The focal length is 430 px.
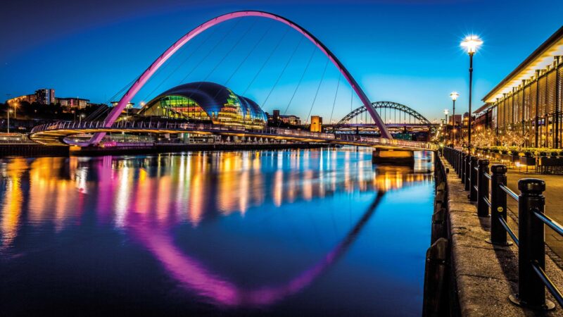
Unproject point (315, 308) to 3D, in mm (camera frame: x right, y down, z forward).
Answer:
(602, 2637, 7535)

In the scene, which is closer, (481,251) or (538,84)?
(481,251)

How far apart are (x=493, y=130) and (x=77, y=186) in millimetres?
58863

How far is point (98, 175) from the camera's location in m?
35.6

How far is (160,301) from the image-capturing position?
765cm

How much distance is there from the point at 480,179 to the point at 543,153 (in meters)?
19.9

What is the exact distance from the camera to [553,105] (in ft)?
113

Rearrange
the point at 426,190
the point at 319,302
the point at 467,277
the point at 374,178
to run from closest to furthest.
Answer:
1. the point at 467,277
2. the point at 319,302
3. the point at 426,190
4. the point at 374,178

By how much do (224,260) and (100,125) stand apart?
52.0 m

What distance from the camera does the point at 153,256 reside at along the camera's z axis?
10.7 m

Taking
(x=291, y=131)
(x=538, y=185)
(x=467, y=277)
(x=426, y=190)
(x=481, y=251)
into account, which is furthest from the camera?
(x=291, y=131)

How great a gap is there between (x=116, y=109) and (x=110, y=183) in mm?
38139

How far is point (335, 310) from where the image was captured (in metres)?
7.38

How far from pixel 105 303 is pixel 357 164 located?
2015 inches

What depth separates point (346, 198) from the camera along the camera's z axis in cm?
2364

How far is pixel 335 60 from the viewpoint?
185 feet

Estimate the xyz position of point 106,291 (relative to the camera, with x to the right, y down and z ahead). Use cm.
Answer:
(-330, 250, 806)

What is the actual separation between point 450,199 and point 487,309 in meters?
7.05

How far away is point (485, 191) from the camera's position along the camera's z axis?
7055 mm

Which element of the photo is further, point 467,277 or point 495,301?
point 467,277

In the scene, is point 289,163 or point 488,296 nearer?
point 488,296

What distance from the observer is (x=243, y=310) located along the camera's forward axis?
7371mm

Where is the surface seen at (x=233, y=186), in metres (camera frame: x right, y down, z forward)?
(-3.20, 1.87, 28.78)
